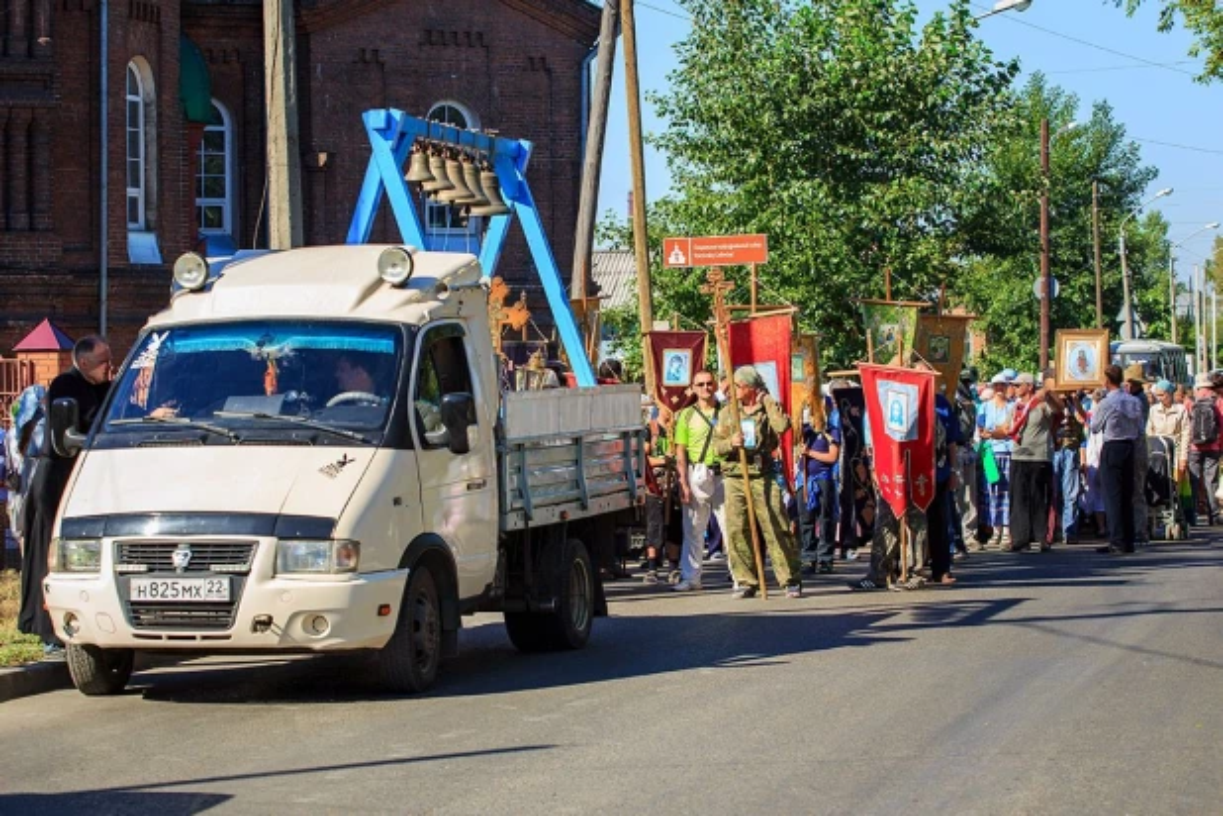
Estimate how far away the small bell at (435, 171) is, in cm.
1798.4
